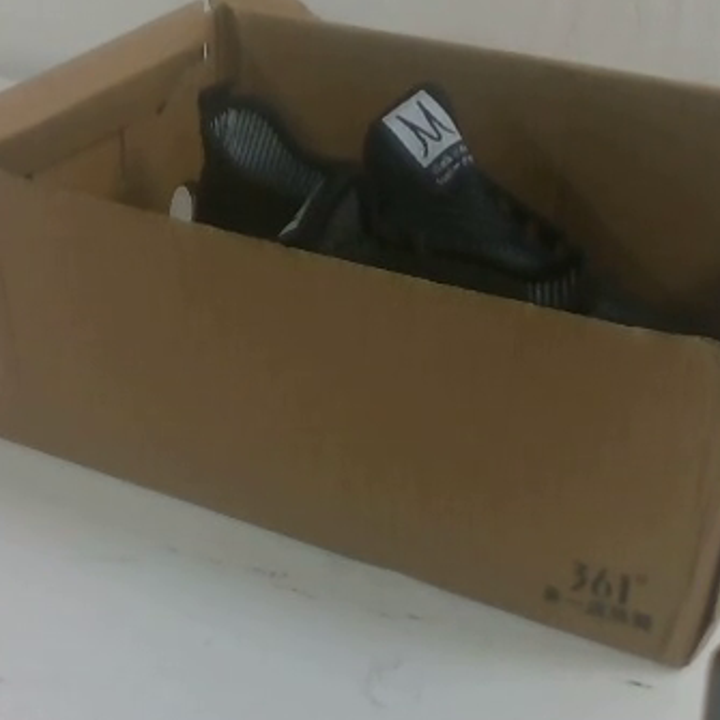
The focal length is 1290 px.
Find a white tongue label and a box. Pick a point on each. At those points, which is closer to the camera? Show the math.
White tongue label: pixel (420, 121), depth: about 54.0 cm
Box: pixel (568, 471), depth: about 41.9 cm
Depths: 41.9 < 54.0
Closer to the camera: box
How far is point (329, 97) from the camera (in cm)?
62.7
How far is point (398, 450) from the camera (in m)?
0.447
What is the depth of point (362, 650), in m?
0.445
